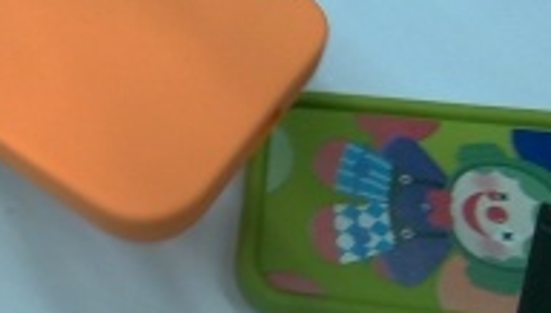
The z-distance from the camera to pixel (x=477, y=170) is 0.20 m.
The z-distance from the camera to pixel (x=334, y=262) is 0.18 m.
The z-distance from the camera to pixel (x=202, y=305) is 0.18 m.
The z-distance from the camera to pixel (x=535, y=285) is 0.09 m.
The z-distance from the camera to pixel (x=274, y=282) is 0.18 m.
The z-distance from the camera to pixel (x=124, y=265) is 0.19 m.
